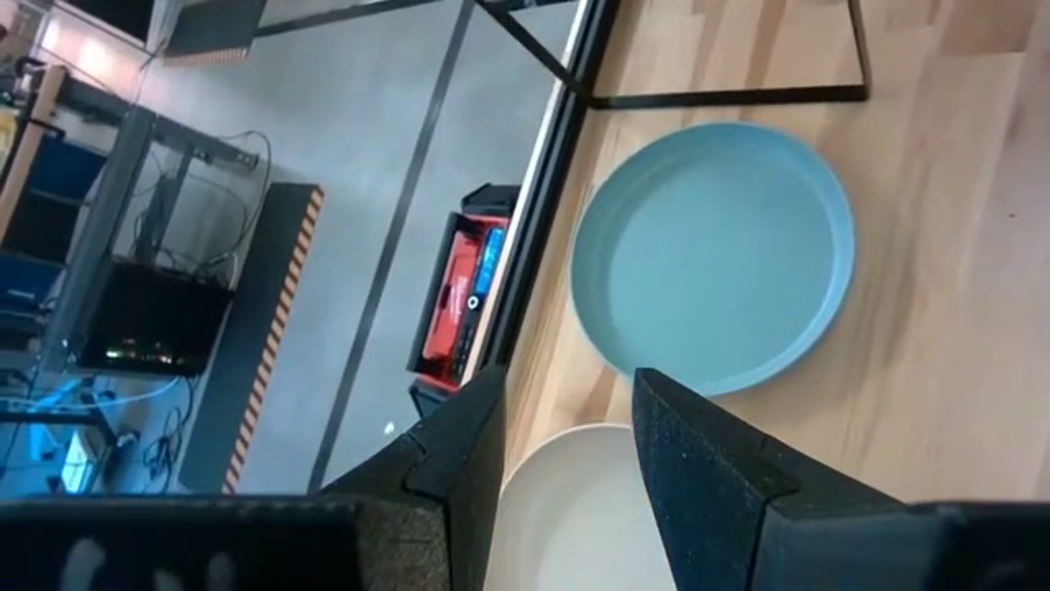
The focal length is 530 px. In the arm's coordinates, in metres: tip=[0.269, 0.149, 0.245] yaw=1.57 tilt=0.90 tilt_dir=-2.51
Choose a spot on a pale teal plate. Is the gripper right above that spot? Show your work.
Pale teal plate: at (712, 248)
Going straight down, the gripper lands at: (812, 450)
Gap right in the picture: about -0.039 m
Gap up in the picture: about 0.134 m
Picture right, in the arm's axes = (cos(yaw), sin(yaw)) = (cos(1.57), sin(1.57)) = (0.001, 1.000)
Picture up, in the arm's axes = (-sin(yaw), cos(yaw)) = (-1.000, 0.001)
Move = gap right * picture right + gap up * picture up = -0.039 * (0.001, 1.000) + 0.134 * (-1.000, 0.001) = (-0.134, -0.039) m
New position = tip + move = (0.269, 0.149) + (-0.134, -0.039) = (0.135, 0.110) m
Length of the move = sqrt((-0.134)^2 + (-0.039)^2) = 0.140 m
Lined up (within 0.02 m)? 0.140 >= 0.02, so no
